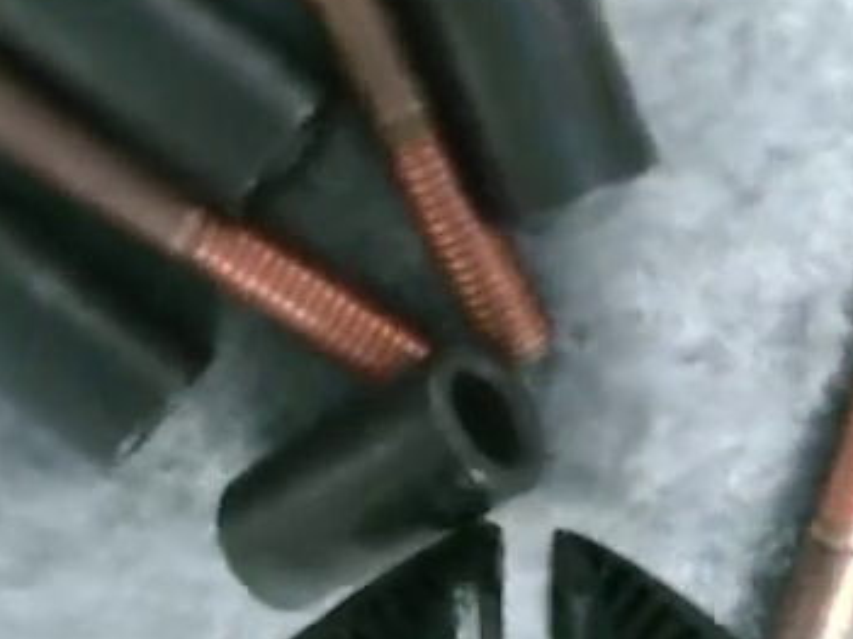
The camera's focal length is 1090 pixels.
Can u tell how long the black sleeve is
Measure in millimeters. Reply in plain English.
Around 37 mm, longest side.
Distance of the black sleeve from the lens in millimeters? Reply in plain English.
Its depth is about 111 mm.
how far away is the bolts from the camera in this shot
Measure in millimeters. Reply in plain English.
Somewhere near 117 mm.
